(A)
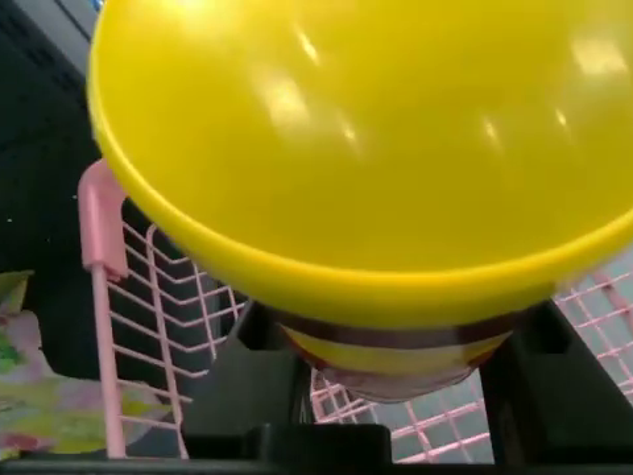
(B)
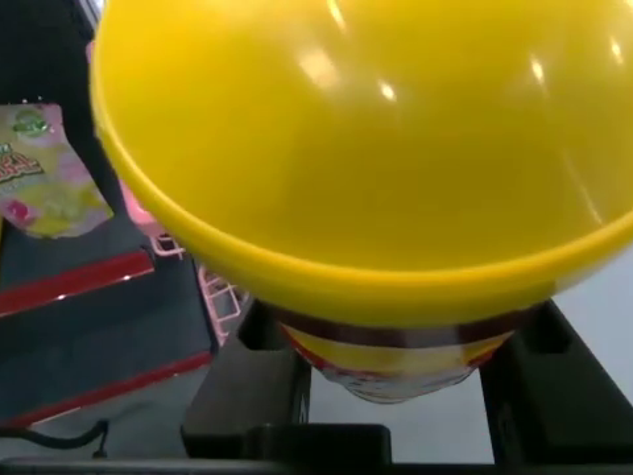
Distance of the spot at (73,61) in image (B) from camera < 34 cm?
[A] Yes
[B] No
B
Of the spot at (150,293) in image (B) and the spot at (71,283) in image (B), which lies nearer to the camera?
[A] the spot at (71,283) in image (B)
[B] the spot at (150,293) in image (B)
A
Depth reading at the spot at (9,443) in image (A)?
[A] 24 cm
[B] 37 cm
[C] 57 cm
B
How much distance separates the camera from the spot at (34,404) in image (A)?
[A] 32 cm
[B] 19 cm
A
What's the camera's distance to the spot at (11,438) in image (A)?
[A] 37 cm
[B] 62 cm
A
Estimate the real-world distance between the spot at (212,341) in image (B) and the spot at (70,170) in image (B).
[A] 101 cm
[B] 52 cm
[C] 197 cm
B
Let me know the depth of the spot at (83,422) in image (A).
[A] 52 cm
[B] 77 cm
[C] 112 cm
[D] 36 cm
D
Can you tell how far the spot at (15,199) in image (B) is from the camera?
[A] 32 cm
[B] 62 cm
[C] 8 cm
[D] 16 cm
B
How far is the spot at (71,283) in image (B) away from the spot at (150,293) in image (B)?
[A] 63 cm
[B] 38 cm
B
